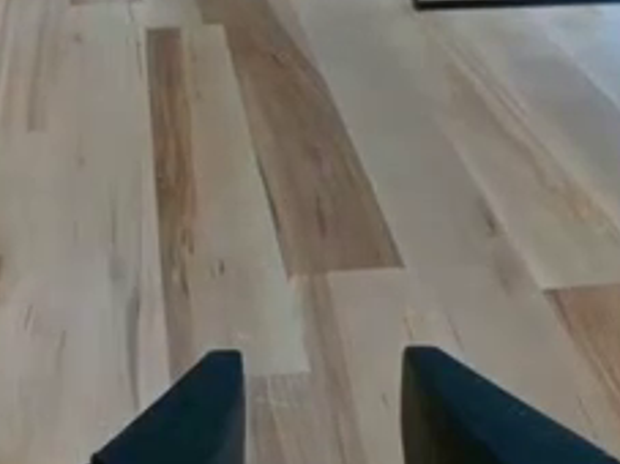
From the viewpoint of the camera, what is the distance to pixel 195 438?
0.258 ft

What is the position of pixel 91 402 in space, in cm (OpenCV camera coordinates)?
(-6.7, 5.2, 26.4)

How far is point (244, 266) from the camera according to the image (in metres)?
0.32

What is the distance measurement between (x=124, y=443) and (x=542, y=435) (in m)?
0.04

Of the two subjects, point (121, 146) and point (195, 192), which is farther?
point (121, 146)

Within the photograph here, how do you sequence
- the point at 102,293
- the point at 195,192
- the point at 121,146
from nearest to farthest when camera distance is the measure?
1. the point at 102,293
2. the point at 195,192
3. the point at 121,146

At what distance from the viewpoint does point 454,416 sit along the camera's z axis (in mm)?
87

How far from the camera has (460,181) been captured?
0.38 meters

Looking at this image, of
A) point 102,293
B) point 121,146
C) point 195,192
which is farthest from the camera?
point 121,146

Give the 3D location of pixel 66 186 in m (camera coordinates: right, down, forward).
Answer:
(-0.101, -0.019, 0.362)

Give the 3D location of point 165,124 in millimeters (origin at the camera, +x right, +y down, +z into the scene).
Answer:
(-68, -50, 407)

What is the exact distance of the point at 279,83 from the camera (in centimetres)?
44.6

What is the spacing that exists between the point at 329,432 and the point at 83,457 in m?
0.07

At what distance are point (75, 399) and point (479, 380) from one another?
0.19 meters

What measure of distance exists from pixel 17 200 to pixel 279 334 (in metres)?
0.13

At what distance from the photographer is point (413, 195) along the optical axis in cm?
36.8

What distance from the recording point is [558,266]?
33.2 cm

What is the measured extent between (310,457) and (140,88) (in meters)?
0.24

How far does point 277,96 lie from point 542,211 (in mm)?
143

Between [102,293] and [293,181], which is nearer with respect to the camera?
[102,293]

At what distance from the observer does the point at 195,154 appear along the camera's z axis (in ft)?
1.27

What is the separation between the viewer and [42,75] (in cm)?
44.5

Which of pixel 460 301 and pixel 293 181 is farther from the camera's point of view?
pixel 293 181
